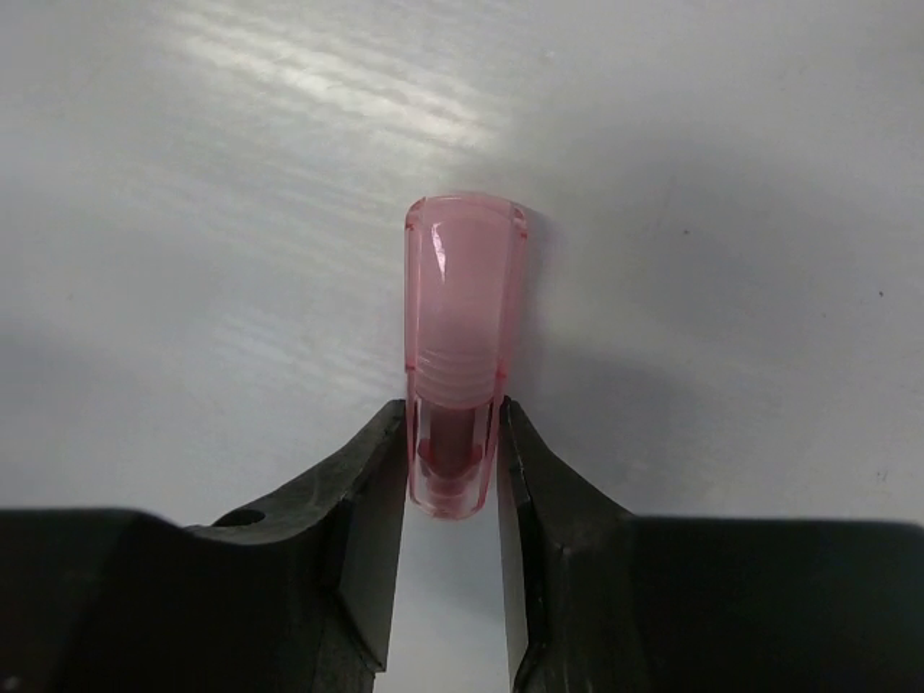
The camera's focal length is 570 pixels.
the stubby pink plastic marker camera depth:
0.127 m.
the stubby pink plastic marker end-to-end length:
0.083 m.
width (the stubby pink plastic marker):
0.025 m.
